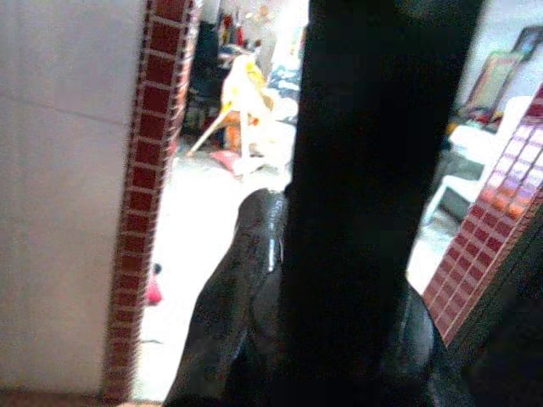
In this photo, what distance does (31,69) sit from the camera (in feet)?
1.825

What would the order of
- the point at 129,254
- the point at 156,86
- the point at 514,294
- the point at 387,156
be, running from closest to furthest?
the point at 387,156, the point at 156,86, the point at 129,254, the point at 514,294

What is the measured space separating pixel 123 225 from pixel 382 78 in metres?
0.710

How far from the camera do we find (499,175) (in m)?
0.958

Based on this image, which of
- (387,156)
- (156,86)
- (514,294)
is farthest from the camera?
(514,294)

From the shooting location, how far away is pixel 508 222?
903mm

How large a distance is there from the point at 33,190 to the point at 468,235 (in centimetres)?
109.1

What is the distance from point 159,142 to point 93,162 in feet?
0.418

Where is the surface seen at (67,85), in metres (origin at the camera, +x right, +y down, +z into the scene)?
(-0.339, -0.195, 0.571)

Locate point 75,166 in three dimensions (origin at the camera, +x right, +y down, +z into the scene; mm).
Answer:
(-362, -67, 633)

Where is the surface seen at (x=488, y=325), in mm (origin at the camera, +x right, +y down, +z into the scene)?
(612, 347, 988)

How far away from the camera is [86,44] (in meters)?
0.547

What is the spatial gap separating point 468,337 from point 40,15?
1.233m

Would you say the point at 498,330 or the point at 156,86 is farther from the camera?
the point at 498,330

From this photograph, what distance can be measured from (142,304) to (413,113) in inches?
32.75

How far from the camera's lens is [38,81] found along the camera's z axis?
565 millimetres

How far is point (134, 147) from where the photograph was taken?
0.622 meters

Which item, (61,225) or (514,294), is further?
(514,294)

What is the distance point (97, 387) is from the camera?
0.892 meters

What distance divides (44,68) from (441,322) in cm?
115.1

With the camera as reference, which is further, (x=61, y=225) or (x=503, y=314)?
(x=503, y=314)

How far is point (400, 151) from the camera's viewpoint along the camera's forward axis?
0.055 meters

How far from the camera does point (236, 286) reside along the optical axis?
0.065 metres
